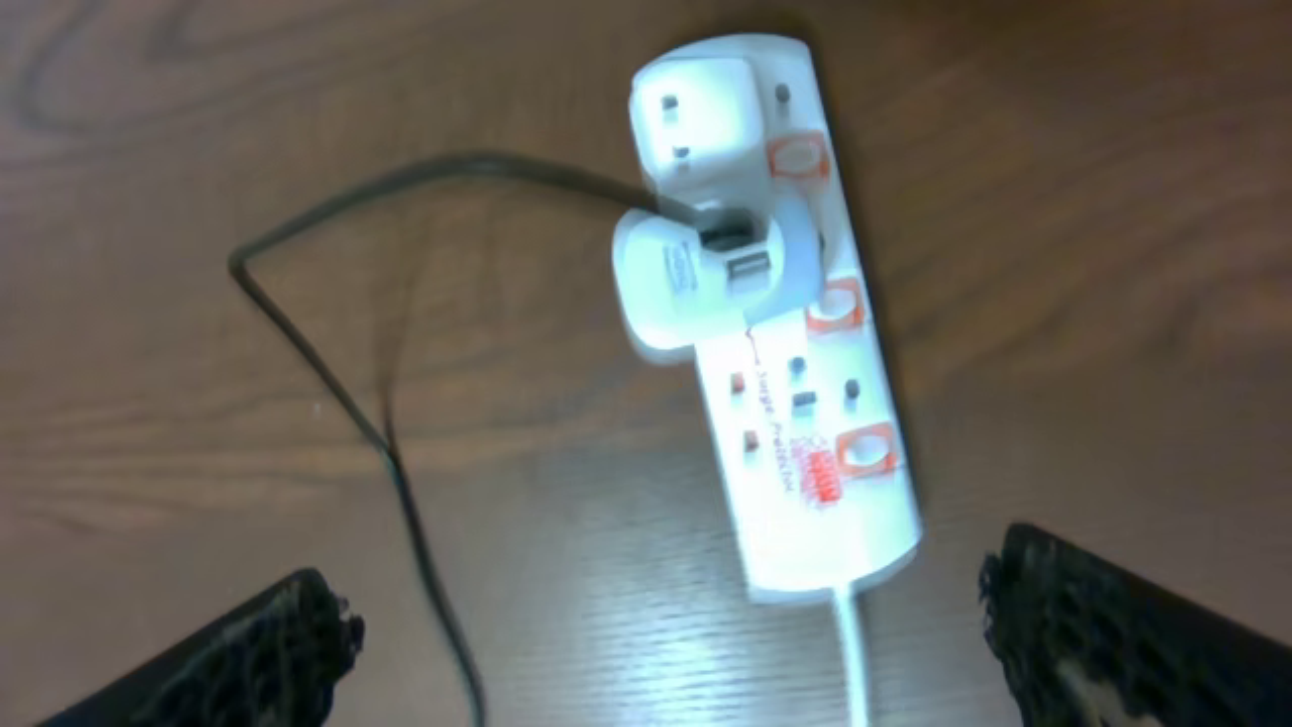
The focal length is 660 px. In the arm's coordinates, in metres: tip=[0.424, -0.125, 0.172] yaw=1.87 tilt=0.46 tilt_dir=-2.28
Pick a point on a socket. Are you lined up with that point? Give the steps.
Socket: pixel (798, 394)
Where the gripper would land: (750, 438)
Gap right in the image ~ 0.018 m
Gap up in the image ~ 0.017 m
Image right, in the arm's axes = (cos(yaw), sin(yaw)) = (cos(1.87), sin(1.87)) = (-0.295, 0.956)
Image up, in the arm's axes = (-sin(yaw), cos(yaw)) = (-0.956, -0.295)
Move = gap right * image right + gap up * image up = 0.018 * (-0.295, 0.956) + 0.017 * (-0.956, -0.295) = (-0.022, 0.012) m
New position = tip + move = (0.424, -0.125) + (-0.022, 0.012) = (0.402, -0.113) m
Length of the move = sqrt((-0.022)**2 + 0.012**2) = 0.025 m
Lined up (within 0.02 m)? 0.025 >= 0.02, so no
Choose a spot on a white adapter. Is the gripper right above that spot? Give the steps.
White adapter: pixel (707, 285)
Where the gripper would land: (750, 438)
Gap right in the image ~ -0.011 m
Gap up in the image ~ 0.054 m
Image right, in the arm's axes = (cos(yaw), sin(yaw)) = (cos(1.87), sin(1.87)) = (-0.295, 0.956)
Image up, in the arm's axes = (-sin(yaw), cos(yaw)) = (-0.956, -0.295)
Move = gap right * image right + gap up * image up = -0.011 * (-0.295, 0.956) + 0.054 * (-0.956, -0.295) = (-0.048, -0.026) m
New position = tip + move = (0.424, -0.125) + (-0.048, -0.026) = (0.376, -0.151) m
Length of the move = sqrt((-0.048)**2 + (-0.026)**2) = 0.055 m
Lined up (within 0.02 m)? 0.055 >= 0.02, so no
